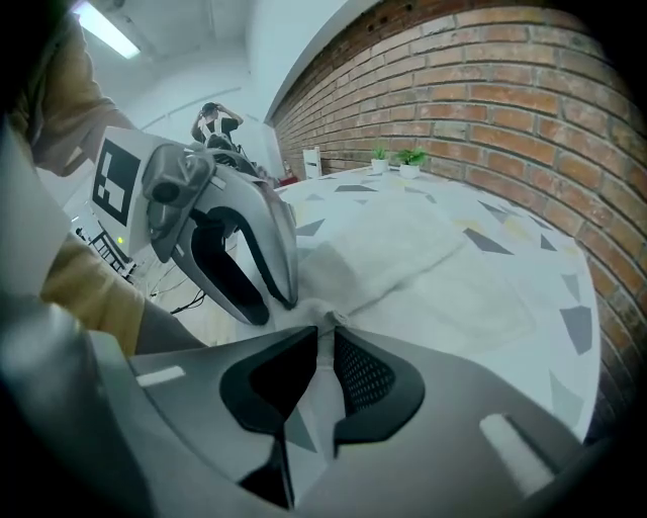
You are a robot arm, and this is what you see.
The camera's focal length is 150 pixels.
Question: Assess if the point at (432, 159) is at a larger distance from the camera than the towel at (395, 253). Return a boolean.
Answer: True

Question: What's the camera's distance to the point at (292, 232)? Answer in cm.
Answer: Approx. 11.2 centimeters.

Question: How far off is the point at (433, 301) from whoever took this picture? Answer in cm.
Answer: Approx. 11.4 centimeters.

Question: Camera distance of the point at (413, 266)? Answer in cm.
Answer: Approx. 14.7 centimeters.

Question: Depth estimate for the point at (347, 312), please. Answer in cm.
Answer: Approx. 12.9 centimeters.

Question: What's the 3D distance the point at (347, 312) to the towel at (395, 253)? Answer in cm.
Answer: Approx. 8.9 centimeters.

